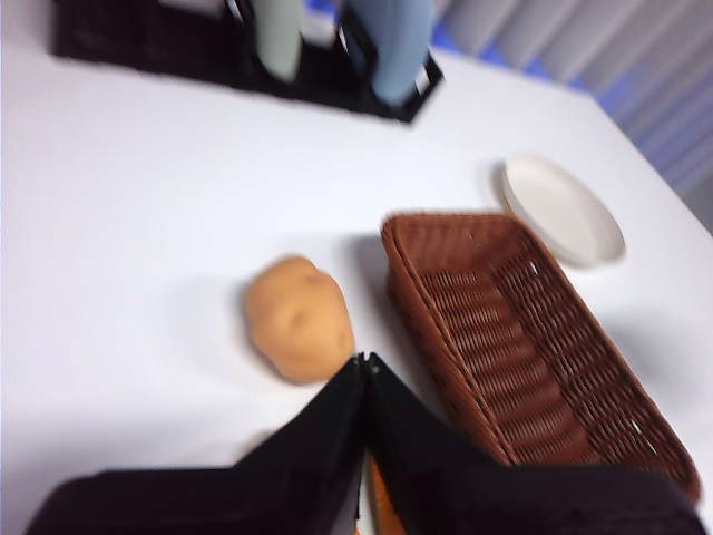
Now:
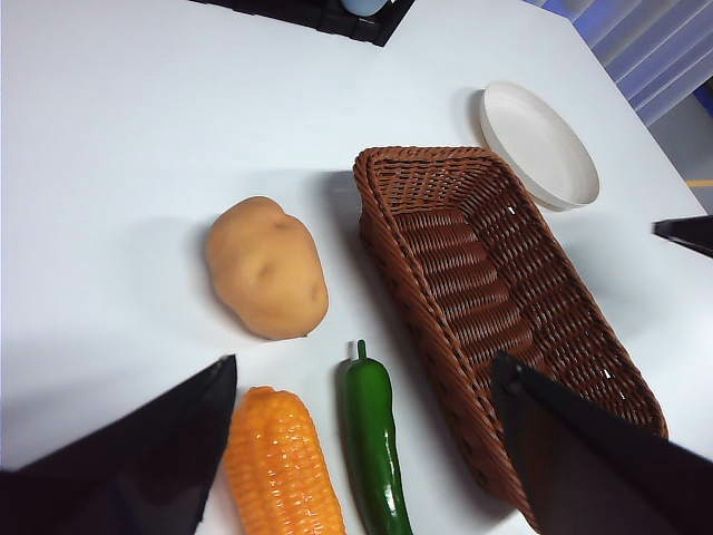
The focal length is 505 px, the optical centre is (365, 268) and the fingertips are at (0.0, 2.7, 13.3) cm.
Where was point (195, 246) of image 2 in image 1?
[234, 300]
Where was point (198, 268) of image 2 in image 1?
[237, 319]
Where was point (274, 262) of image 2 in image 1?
[305, 312]
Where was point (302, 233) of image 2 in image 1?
[332, 286]
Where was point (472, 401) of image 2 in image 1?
[494, 446]
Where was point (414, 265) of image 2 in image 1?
[437, 316]
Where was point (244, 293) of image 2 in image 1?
[278, 340]
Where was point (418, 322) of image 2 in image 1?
[441, 371]
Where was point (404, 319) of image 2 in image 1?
[429, 368]
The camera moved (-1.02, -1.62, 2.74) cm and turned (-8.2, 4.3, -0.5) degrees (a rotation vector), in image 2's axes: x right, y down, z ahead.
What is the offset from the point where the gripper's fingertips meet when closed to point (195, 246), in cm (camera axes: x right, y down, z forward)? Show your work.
Same point in image 1: (234, 300)
Lens distortion: small
Corrected for the turn = (234, 300) rotated by (8.2, -4.3, 0.5) degrees = (192, 226)
Shift in y = 226 - 246 = -20 px
Pixels from centre = 226 - 268 = -42 px
Depth = (focal length × move down - pixels from centre × move ahead) / shift = (505 × (-1.62) - (-42) × 2.74) / (-20) = (-818.1 - (-115.08)) / (-20) = -703.02 / (-20) = 35.2 cm
Right of the camera = (x - centre x) × depth / focal length = (195 - 365) × 35.2 / 505 = -11.8 cm
Down from the camera = (y - centre y) × depth / focal length = (246 - 268) × 35.2 / 505 = -1.5 cm
From the fingertips = (right, down, depth) - fingertips = (-11.8, -1.5, 35.2) - (0.0, 2.7, 13.3) = (-11.8, -4.2, 21.9) cm
Between the fingers? no
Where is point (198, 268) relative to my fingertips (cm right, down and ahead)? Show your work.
Same point in image 1: (237, 319)
Lens distortion: small
Corrected for the turn = (237, 319) rotated by (8.2, -4.3, 0.5) degrees = (196, 246)
Shift in y = 246 - 268 = -22 px
Pixels from centre = 246 - 268 = -22 px
Depth = (focal length × move down - pixels from centre × move ahead) / shift = (505 × (-1.62) - (-22) × 2.74) / (-22) = (-818.1 - (-60.28)) / (-22) = -757.82 / (-22) = 34.4 cm
Right of the camera = (x - centre x) × depth / focal length = (198 - 365) × 34.4 / 505 = -11.4 cm
Down from the camera = (y - centre y) × depth / focal length = (268 - 268) × 34.4 / 505 = 0.0 cm
From the fingertips = (right, down, depth) - fingertips = (-11.4, 0.0, 34.4) - (0.0, 2.7, 13.3) = (-11.4, -2.7, 21.1) cm
Between the fingers? no
